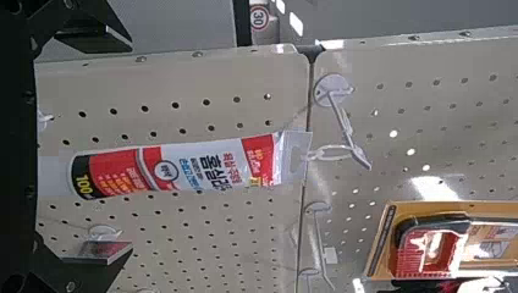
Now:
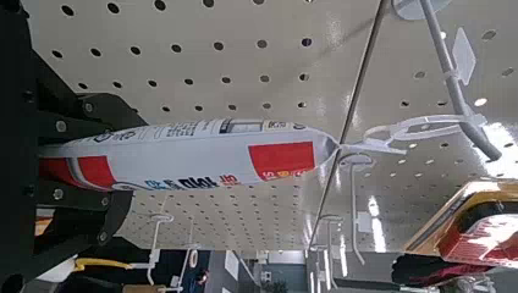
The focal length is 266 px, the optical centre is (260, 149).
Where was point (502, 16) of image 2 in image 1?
[377, 102]
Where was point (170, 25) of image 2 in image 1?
[180, 114]
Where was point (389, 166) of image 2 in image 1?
[343, 211]
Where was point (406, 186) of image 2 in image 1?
[361, 229]
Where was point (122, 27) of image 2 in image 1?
[147, 117]
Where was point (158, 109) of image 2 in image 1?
hidden
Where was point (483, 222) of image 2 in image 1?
[408, 236]
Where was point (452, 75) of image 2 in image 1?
[346, 131]
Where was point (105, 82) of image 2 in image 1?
hidden
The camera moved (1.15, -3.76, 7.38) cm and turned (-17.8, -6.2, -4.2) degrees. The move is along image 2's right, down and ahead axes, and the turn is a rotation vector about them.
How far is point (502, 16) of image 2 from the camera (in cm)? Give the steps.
Same point in image 1: (377, 102)
Lens distortion: small
Without the rotation = (377, 102) rotated by (17.8, 6.2, 4.2) degrees = (436, 15)
Parallax in x = 436 - 502 = -66 px
Pixels from centre = 436 - 260 = 176 px
Depth = (focal length * move right - pixels from centre * move ahead) / parallax = (266 * 1.15 - 176 * 7.38) / (-66) = (305.9 - 1298.88) / (-66) = -992.98 / (-66) = 15.0 cm
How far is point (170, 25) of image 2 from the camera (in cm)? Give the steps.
Same point in image 1: (180, 114)
Lens distortion: small
Without the rotation = (180, 114) rotated by (17.8, 6.2, 4.2) degrees = (211, 20)
Parallax in x = 211 - 170 = 41 px
Pixels from centre = 211 - 260 = -49 px
Depth = (focal length * move right - pixels from centre * move ahead) / parallax = (266 * 1.15 - (-49) * 7.38) / 41 = (305.9 - (-361.62)) / 41 = 667.52 / 41 = 16.3 cm
